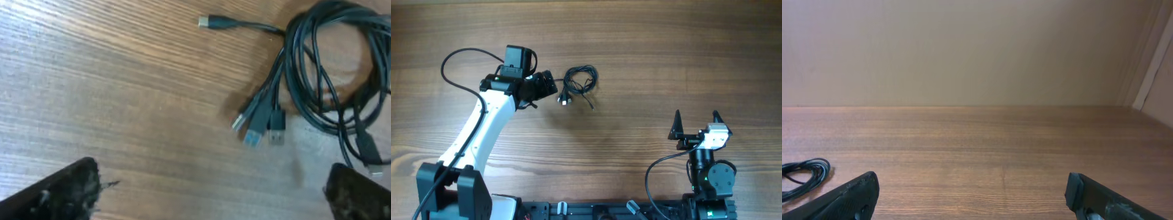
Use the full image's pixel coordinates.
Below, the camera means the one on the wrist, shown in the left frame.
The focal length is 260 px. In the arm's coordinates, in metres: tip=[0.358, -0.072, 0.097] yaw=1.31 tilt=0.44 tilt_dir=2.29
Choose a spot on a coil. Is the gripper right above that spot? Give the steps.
Coil: at (302, 89)
Going straight down, the gripper lands at: (180, 113)
Gap right in the picture: about 0.096 m
Gap up in the picture: about 0.017 m
Picture right, in the arm's axes = (cos(yaw), sin(yaw)) = (cos(1.31), sin(1.31)) = (0.258, 0.966)
Picture up, in the arm's axes = (-sin(yaw), cos(yaw)) = (-0.966, 0.258)
Move = gap right * picture right + gap up * picture up = 0.096 * (0.258, 0.966) + 0.017 * (-0.966, 0.258) = (0.008, 0.097) m
Goal = tip + move = (0.358, -0.072) + (0.008, 0.097) = (0.366, 0.025) m
Distance to move = sqrt(0.008^2 + 0.097^2) = 0.097 m
Lined up (within 0.02 m)? 0.097 >= 0.02, so no
